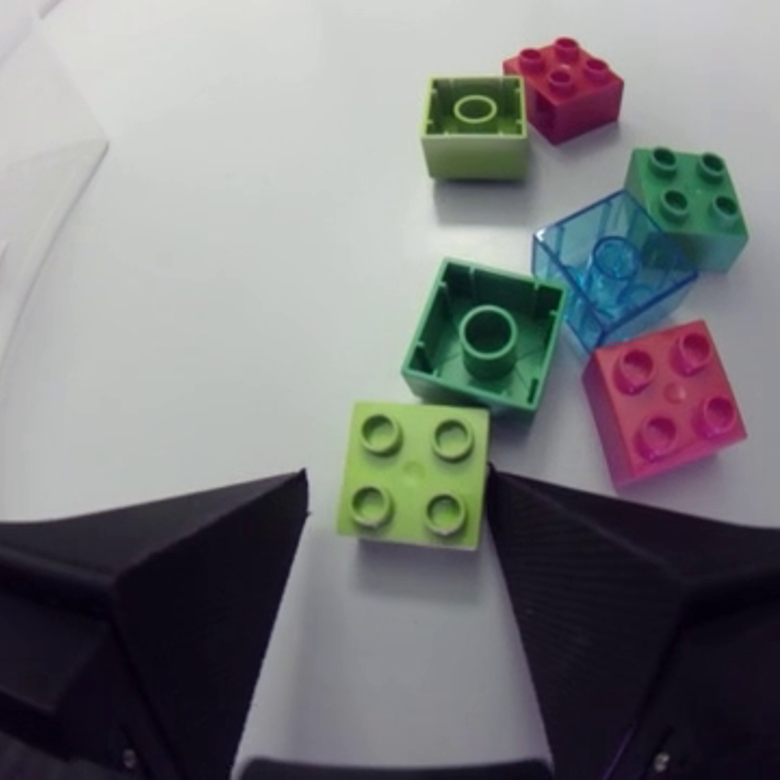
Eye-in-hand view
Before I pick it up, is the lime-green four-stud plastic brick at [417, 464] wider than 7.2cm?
No

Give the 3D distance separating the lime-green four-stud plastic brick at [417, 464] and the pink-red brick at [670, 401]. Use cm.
6.0cm

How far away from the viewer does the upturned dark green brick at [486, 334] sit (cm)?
11.9cm

